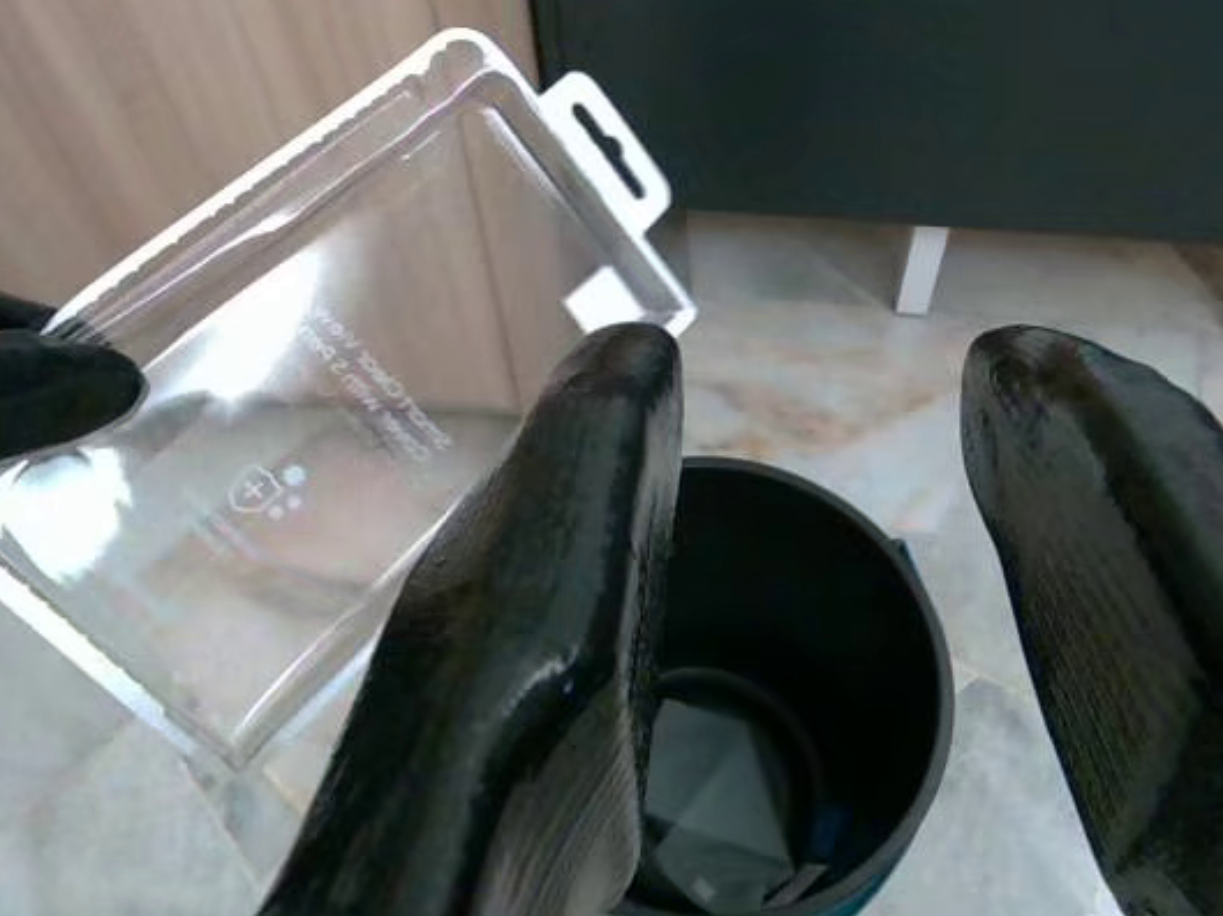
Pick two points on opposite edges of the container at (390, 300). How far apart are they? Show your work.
Actual size ~ 17.7 cm
Endpoints: (60, 646), (593, 88)
Size in pixels = sqrt((593 - 60)**2 + (646 - 88)**2) = 772 px
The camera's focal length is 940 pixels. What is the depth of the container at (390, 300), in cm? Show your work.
Distance = focal length * actual size / size in pixels = 940 * 17.7 / 772 = 21.6 cm
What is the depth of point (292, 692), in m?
0.218
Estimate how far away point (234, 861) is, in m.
0.715
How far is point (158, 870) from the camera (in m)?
0.713
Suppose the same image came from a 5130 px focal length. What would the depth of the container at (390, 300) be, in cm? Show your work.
Distance = focal length * actual size / size in pixels = 5130 * 17.7 / 772 = 117.6 cm
